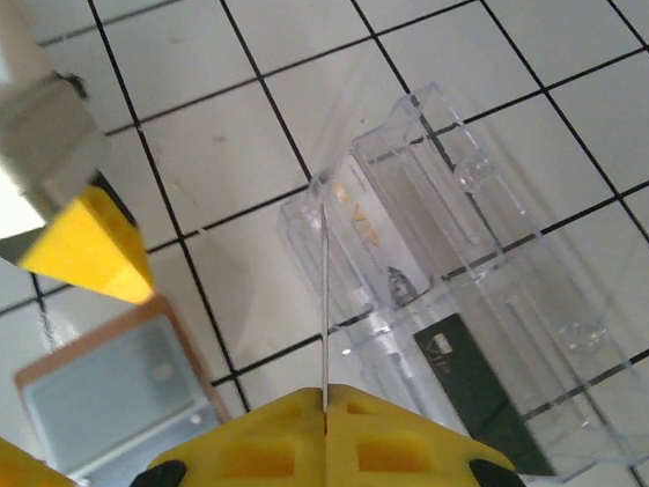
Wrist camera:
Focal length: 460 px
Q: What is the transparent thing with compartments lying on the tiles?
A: A clear plastic tray
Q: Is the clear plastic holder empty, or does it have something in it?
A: It has something in it
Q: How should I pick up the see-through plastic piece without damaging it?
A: Grip it gently by a sturdy edge, since thin clear plastic can crack if squeezed hard.
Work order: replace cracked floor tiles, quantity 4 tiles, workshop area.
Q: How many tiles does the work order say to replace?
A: The work order says to replace 4 tiles.
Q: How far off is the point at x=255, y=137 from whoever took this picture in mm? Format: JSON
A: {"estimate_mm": 338}
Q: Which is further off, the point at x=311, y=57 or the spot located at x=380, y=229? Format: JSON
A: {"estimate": "point at x=311, y=57"}
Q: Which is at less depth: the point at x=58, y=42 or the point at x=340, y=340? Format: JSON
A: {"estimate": "point at x=340, y=340"}
